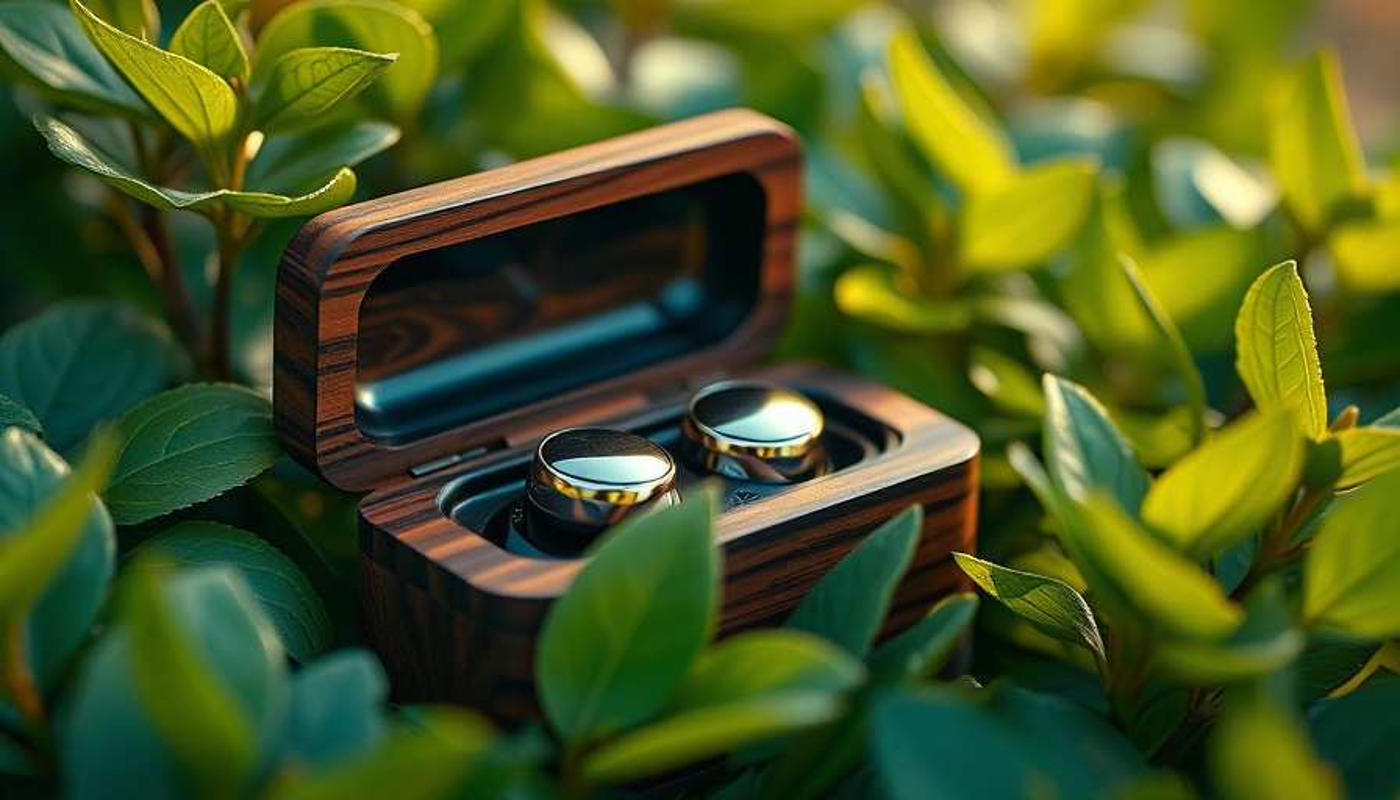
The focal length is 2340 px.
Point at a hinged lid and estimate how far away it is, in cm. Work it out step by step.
Location: (532, 294)
Edges: (274, 388), (799, 196)
Size in the image = sqrt((799 - 274)^2 + (388 - 196)^2) = 559 px
Real size: about 7.4 cm
Distance = focal length * real size / size in the image = 2340 * 7.4 / 559 = 31.0 cm
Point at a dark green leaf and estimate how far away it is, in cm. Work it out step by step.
Location: (628, 622)
Edges: (560, 735), (707, 497)
Size in the image = sqrt((707 - 560)^2 + (735 - 497)^2) = 280 px
Real size: about 3.0 cm
Distance = focal length * real size / size in the image = 2340 * 3.0 / 280 = 25.1 cm
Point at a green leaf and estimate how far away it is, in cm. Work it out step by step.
Location: (178, 199)
Edges: (50, 149), (344, 202)
Size in the image = sqrt((344 - 50)^2 + (202 - 149)^2) = 299 px
Real size: about 3.5 cm
Distance = focal length * real size / size in the image = 2340 * 3.5 / 299 = 27.4 cm
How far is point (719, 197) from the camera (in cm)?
32.8
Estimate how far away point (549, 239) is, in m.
0.316
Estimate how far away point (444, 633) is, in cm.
26.9
